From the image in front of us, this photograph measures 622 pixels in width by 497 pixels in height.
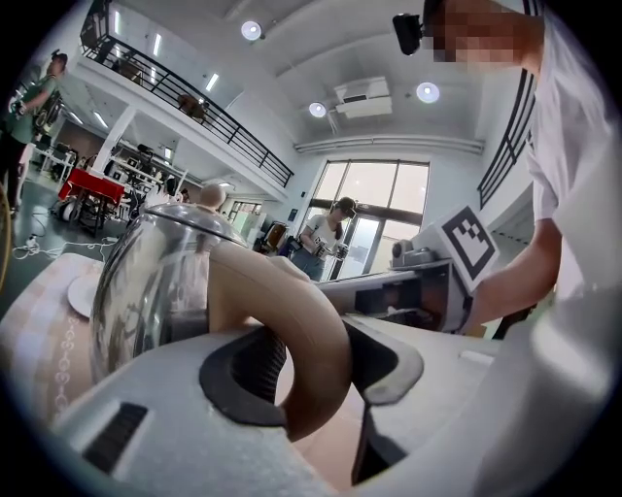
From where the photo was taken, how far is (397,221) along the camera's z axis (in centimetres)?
355.8

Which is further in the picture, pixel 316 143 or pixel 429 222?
pixel 316 143

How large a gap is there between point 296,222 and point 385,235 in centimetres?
278.6

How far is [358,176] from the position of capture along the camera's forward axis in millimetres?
4461

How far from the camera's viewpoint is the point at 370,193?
411.6cm

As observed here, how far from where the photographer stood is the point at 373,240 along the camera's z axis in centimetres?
381.1

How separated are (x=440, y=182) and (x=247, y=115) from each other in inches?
239.02

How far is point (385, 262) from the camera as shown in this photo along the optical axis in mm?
3548

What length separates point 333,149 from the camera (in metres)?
4.72

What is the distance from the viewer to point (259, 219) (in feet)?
16.19

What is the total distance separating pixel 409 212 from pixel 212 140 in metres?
5.43

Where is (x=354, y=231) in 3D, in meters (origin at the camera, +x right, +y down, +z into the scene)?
(1.237, -0.418, 4.143)

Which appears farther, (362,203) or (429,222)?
(362,203)

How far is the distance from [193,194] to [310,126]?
6404 mm

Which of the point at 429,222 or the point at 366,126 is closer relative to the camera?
the point at 429,222

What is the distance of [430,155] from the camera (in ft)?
10.34

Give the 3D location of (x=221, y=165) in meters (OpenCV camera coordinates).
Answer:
(-2.726, -2.433, 3.695)

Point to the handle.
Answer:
(296,311)
